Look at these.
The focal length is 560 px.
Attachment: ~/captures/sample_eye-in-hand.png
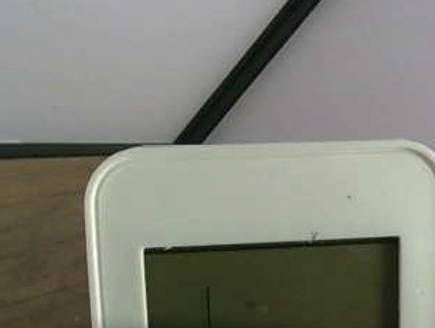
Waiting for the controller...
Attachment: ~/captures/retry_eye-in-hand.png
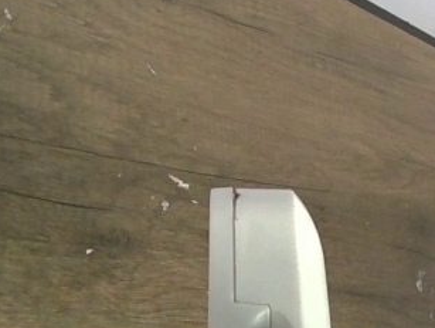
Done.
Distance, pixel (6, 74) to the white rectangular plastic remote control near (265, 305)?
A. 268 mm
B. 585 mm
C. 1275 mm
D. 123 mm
A
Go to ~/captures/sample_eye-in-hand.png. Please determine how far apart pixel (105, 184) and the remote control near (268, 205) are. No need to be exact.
24 mm
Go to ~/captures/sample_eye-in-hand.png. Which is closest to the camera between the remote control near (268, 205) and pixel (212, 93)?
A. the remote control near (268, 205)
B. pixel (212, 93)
A
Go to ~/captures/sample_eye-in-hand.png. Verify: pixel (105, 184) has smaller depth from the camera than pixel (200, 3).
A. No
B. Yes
B
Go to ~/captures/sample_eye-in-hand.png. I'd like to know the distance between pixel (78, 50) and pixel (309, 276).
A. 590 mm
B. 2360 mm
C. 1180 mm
A
